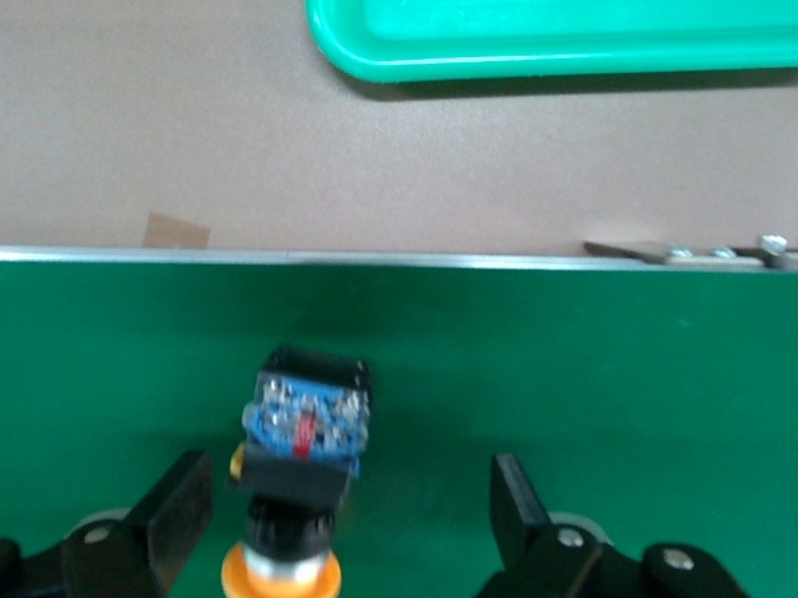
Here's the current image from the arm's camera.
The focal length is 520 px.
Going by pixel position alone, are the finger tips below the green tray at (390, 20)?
Yes.

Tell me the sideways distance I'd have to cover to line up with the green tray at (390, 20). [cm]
Lining my fingers up with the green tray at (390, 20) takes a sideways move of 1.2 centimeters to the right.

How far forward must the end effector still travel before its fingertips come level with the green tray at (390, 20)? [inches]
Counting only the direction the gripper points, the green tray at (390, 20) is ahead of the jaw tips by 2.9 inches.

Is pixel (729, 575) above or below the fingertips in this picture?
In the picture, pixel (729, 575) is below the fingertips.

